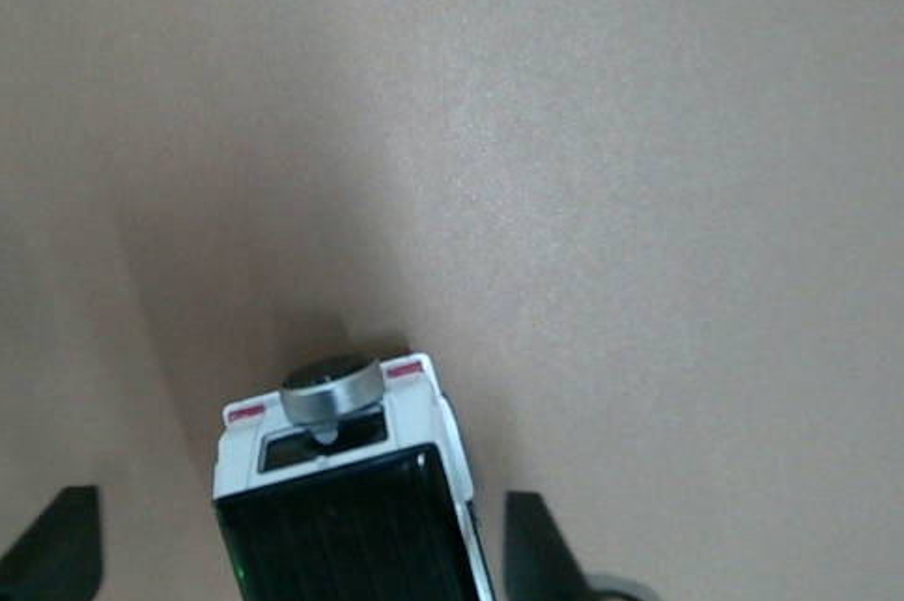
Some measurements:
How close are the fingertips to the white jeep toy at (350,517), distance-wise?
3.4 cm

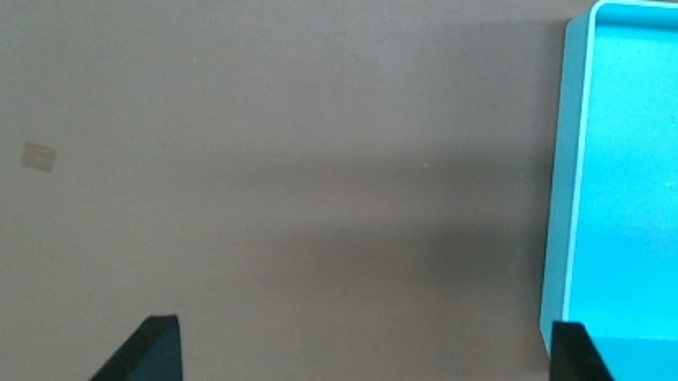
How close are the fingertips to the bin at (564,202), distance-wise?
38.4 cm

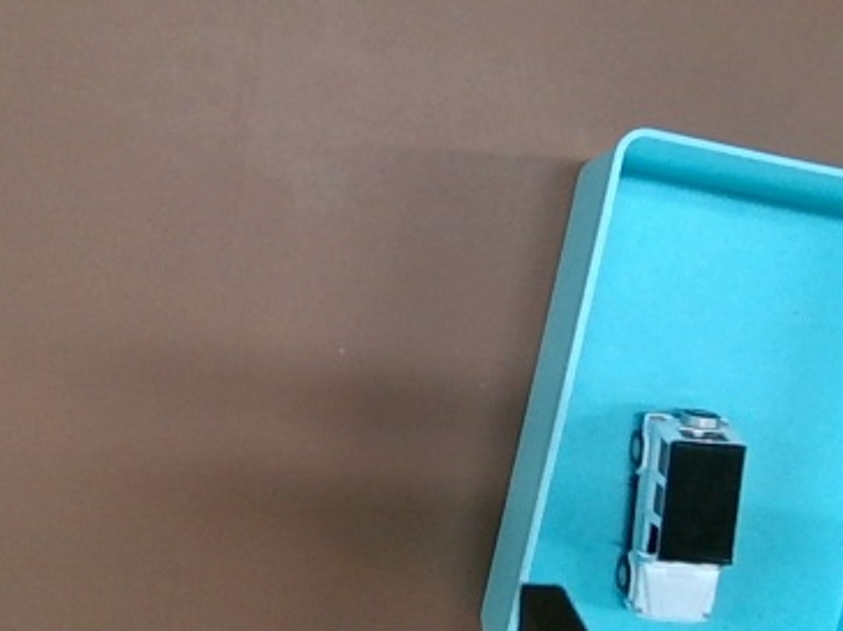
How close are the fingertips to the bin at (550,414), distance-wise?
33.4 cm

